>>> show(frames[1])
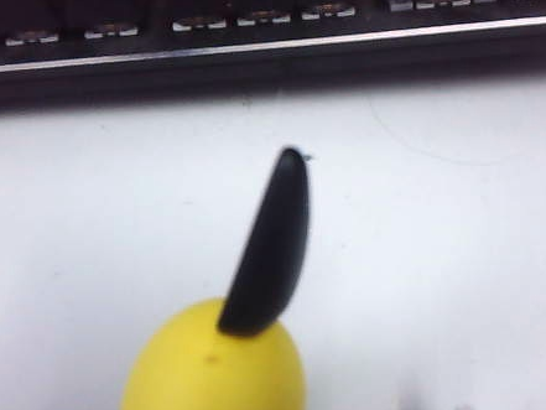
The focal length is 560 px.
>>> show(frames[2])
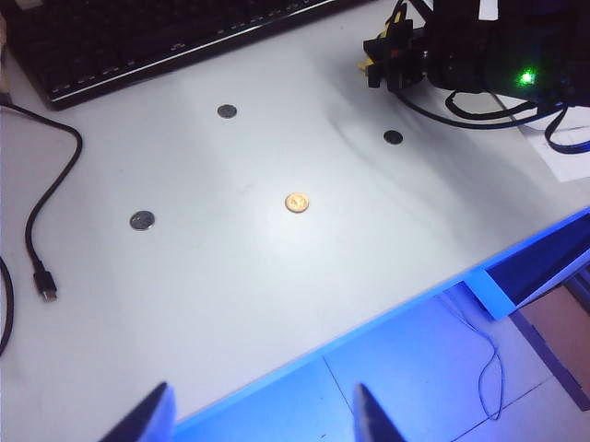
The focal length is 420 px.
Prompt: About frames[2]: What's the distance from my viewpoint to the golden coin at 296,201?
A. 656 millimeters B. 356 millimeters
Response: B

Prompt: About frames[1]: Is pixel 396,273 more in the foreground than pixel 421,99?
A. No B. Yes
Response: B

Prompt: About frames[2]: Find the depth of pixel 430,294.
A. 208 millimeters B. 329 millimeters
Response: B

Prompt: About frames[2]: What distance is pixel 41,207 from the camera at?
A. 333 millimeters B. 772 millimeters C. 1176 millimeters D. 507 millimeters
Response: A

